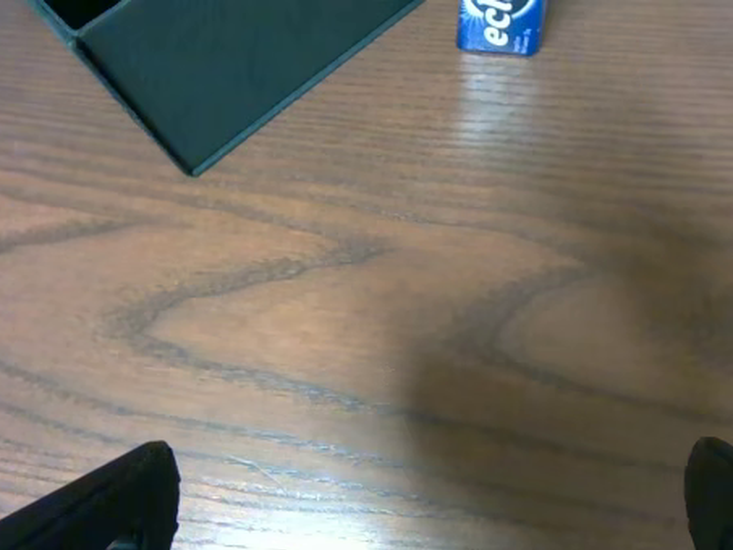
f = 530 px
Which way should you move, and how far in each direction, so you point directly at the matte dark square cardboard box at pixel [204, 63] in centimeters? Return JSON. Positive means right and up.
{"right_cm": -8.7, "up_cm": 6.7}
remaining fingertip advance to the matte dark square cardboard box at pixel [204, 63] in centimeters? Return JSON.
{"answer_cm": 15.0}
